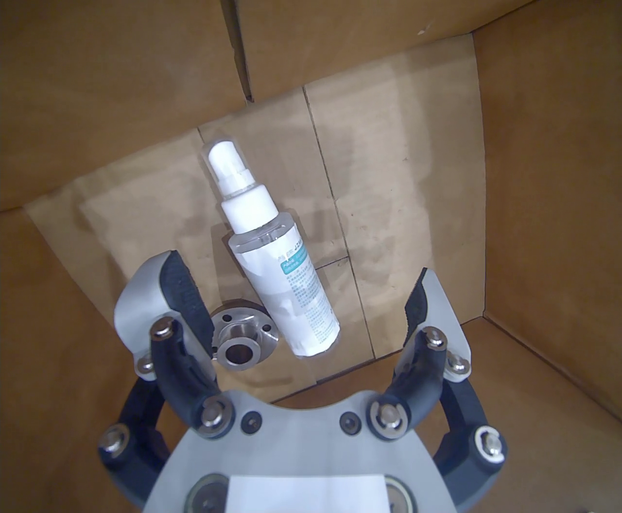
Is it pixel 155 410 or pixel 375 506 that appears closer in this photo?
pixel 375 506

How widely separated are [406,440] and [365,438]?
0.010 metres

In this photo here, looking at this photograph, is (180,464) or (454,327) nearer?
(180,464)

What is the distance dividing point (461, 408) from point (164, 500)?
0.086 m

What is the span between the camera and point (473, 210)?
212mm

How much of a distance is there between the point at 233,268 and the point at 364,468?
0.168 m

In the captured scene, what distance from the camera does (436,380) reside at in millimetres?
71

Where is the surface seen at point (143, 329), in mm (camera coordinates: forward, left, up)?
(87, 61, -28)

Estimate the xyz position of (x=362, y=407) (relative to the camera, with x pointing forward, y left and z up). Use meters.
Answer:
(0.060, -0.016, -0.040)

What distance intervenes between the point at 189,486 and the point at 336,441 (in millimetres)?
36

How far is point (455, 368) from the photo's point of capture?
7.9 cm

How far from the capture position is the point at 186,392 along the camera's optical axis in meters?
0.068

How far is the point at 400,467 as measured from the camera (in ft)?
0.163

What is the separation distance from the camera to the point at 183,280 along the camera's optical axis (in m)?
0.109

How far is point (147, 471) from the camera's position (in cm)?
6.0

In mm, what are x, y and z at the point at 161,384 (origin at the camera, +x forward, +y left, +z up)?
(71, 44, -40)

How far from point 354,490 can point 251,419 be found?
29 millimetres

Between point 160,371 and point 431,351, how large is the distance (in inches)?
3.56

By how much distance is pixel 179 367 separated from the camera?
74 millimetres

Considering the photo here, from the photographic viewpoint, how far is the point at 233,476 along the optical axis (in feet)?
0.165
